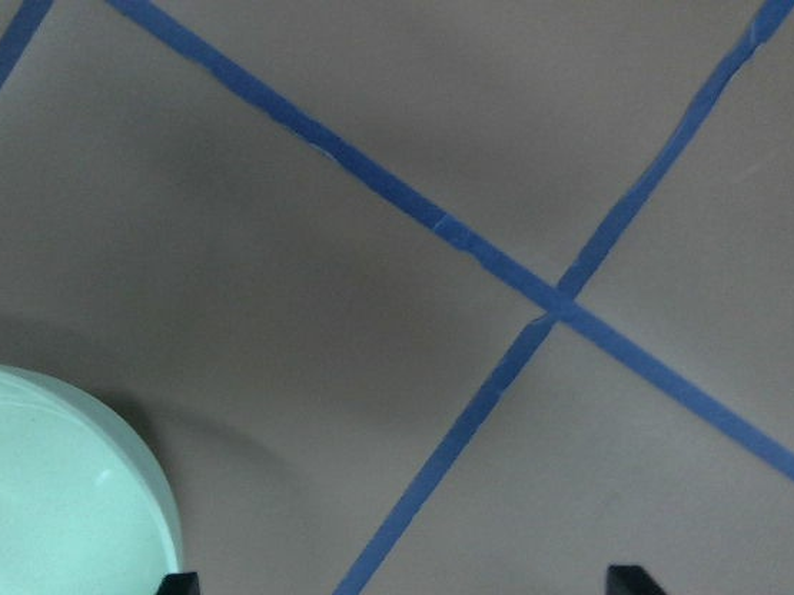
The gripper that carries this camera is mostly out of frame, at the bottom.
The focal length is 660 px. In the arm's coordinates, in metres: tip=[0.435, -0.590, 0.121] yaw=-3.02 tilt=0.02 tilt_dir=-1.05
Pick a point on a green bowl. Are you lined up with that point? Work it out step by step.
Green bowl: pixel (33, 542)
Where the gripper would land: (381, 456)
Offset right in the image ≈ -0.146 m
Offset up in the image ≈ -0.033 m
Image right, in the arm's axes = (cos(yaw), sin(yaw)) = (cos(-3.02), sin(-3.02)) = (-0.993, -0.121)
Image up, in the arm's axes = (-sin(yaw), cos(yaw)) = (0.121, -0.993)
Move = offset right × image right + offset up × image up = -0.146 × (-0.993, -0.121) + (-0.033) × (0.121, -0.993) = (0.141, 0.050) m
Target = tip + move = (0.435, -0.590) + (0.141, 0.050) = (0.576, -0.540) m
Distance to move = √(0.141² + 0.050²) = 0.150 m
Lined up (within 0.02 m)? 0.150 ≥ 0.02, so no
